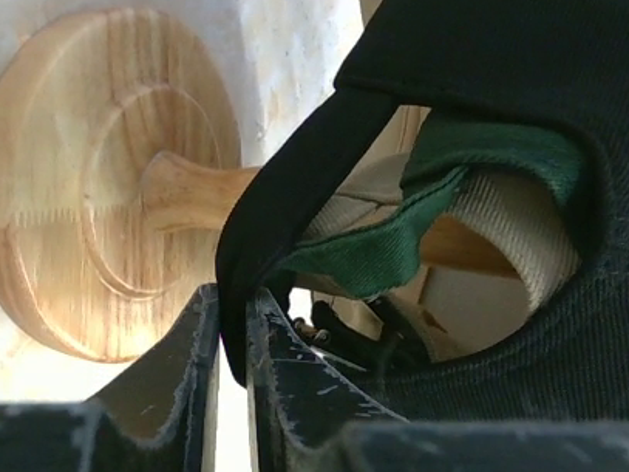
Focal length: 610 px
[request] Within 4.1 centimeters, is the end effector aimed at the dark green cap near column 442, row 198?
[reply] No
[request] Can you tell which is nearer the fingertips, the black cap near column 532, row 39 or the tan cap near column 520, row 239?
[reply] tan cap
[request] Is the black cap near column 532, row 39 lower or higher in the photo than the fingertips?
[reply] Higher
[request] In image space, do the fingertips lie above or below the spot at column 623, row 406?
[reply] Above
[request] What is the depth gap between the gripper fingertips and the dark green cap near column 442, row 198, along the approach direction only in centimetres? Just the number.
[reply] 1.8
